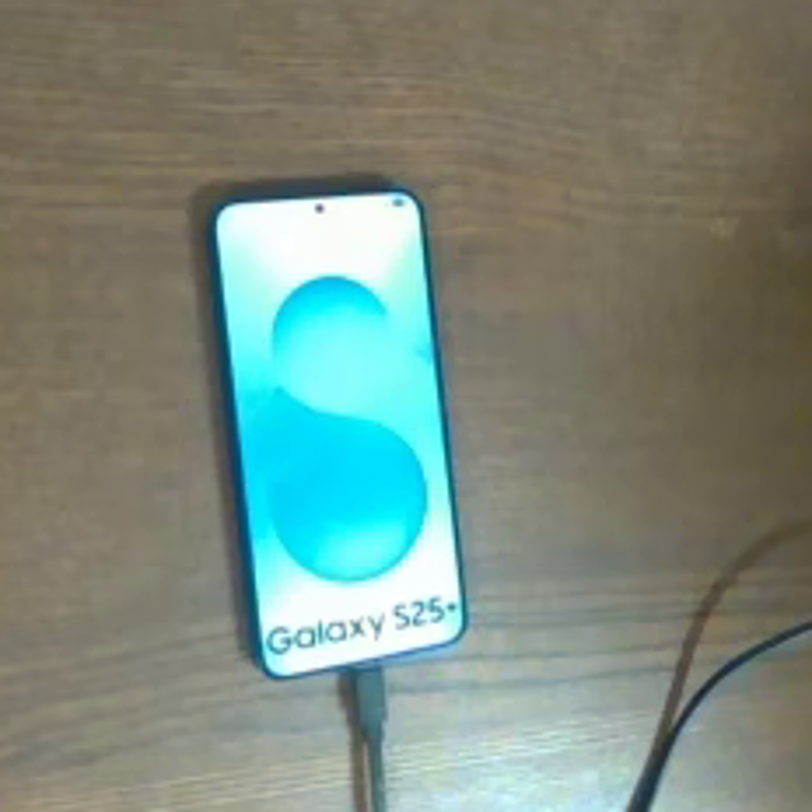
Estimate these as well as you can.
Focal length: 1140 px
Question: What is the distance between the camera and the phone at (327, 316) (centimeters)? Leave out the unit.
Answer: 38.1

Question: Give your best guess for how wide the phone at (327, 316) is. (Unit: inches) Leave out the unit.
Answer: 2.8

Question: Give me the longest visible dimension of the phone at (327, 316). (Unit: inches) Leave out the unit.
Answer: 6.2

